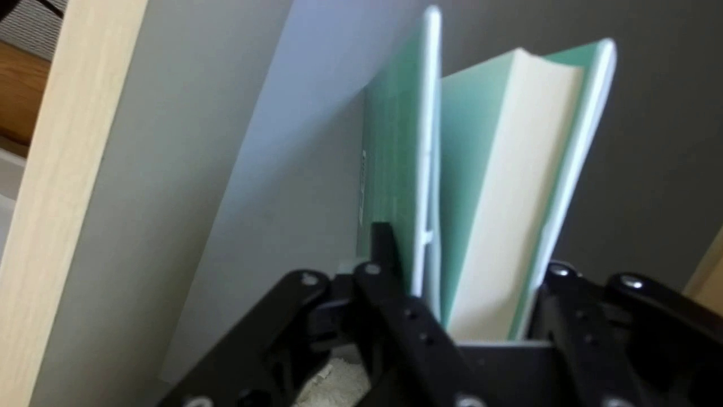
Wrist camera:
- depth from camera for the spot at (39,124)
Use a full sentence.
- The distance between the camera and the spot at (39,124) comes out to 155mm.
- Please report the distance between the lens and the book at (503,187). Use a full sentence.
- Judging by eye, the book at (503,187) is 115mm from the camera.
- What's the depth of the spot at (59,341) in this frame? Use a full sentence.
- The camera sees the spot at (59,341) at a depth of 189mm.
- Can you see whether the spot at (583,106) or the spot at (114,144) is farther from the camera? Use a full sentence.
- In terms of distance to the camera, between the spot at (583,106) and the spot at (114,144) the larger belongs to the spot at (114,144).
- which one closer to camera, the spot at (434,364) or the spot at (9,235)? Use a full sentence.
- The nearer to the camera, of the spot at (434,364) and the spot at (9,235), is the spot at (434,364).
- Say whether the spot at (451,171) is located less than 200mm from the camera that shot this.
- Yes.
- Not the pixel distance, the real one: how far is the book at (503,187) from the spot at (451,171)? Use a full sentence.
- The real-world distance between the book at (503,187) and the spot at (451,171) is approximately 24mm.
